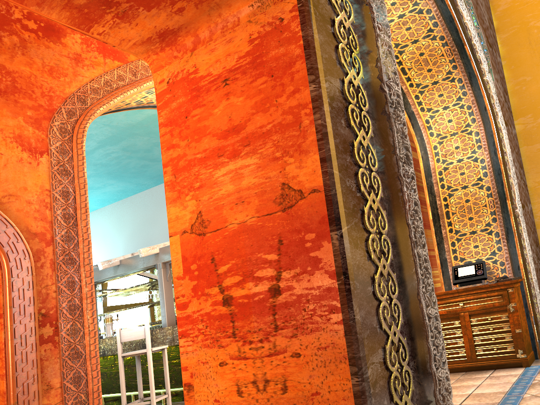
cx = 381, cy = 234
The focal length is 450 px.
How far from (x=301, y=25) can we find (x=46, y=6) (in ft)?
3.90

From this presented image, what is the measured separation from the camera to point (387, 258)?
7.73 ft

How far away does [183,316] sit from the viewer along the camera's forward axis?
243 cm

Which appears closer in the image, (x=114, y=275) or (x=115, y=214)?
(x=114, y=275)

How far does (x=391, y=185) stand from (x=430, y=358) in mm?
986

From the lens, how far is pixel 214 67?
95.2 inches

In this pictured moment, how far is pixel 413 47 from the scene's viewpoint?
5.62m

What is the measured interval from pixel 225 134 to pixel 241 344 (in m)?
1.08

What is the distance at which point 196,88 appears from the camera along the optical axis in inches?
97.5

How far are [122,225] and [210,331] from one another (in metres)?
9.86

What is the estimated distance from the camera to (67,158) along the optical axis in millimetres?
4153

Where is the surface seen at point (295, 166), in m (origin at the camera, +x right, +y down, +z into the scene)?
(-0.40, -0.32, 2.13)

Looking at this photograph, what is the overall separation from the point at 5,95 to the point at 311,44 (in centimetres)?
333

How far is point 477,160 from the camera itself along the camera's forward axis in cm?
618

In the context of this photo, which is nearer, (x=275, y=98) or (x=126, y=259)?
(x=275, y=98)

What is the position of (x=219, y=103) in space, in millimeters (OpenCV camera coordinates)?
(-859, -697, 2389)

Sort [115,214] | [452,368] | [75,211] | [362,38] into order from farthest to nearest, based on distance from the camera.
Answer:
[115,214], [452,368], [75,211], [362,38]

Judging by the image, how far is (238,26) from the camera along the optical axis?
2.34 meters

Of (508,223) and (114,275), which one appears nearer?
(508,223)

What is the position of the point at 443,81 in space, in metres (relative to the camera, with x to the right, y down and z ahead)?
(0.82, -2.03, 5.95)

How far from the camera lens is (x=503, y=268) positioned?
595 centimetres

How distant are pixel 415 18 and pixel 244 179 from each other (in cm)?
391

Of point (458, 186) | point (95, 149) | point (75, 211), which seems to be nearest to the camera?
point (75, 211)
